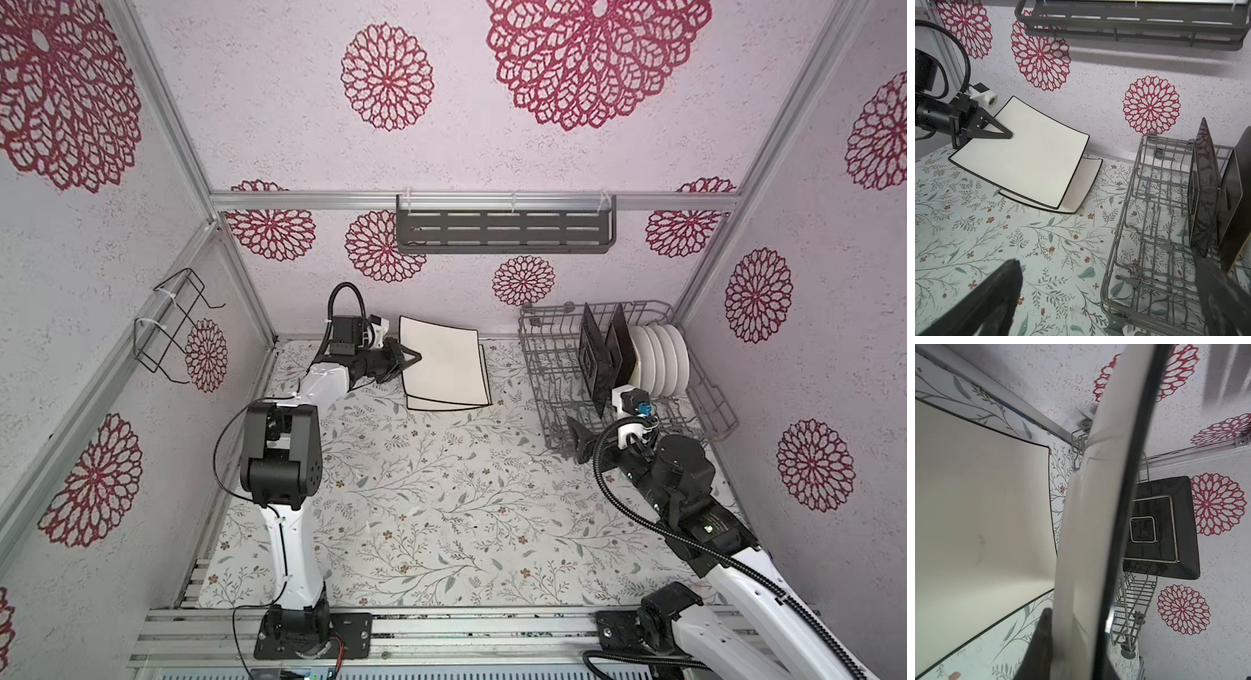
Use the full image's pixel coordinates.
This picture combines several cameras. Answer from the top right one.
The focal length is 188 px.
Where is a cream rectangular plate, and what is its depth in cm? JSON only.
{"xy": [1022, 146], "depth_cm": 43.5}
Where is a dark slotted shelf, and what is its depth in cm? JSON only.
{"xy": [1133, 23], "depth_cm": 35.4}
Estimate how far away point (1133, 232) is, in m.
0.428
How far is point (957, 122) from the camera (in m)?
0.356
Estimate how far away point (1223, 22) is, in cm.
35.7
